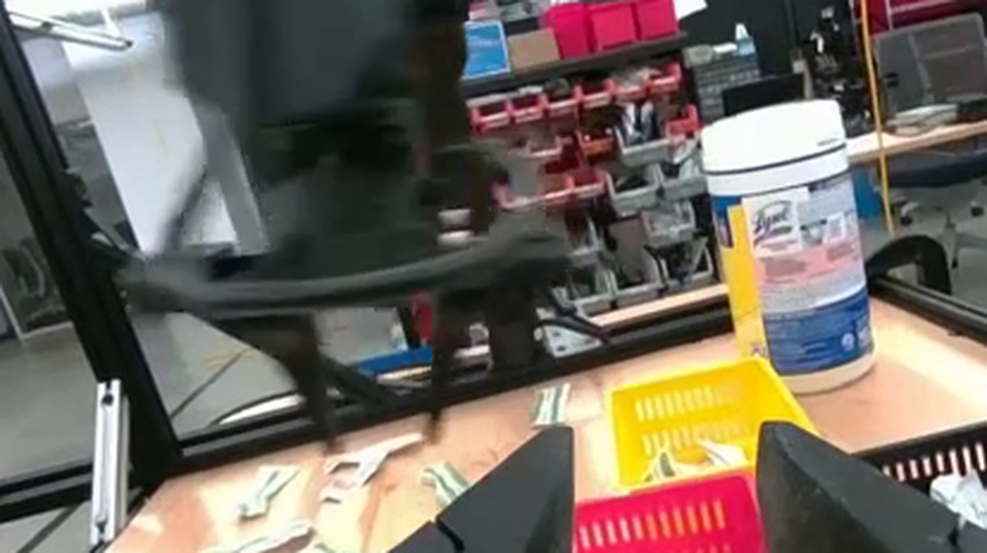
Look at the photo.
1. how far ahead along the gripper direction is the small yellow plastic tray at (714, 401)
0.381 m
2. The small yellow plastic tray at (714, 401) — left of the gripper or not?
nope
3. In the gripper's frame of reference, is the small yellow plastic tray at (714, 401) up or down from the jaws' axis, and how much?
down by 0.181 m
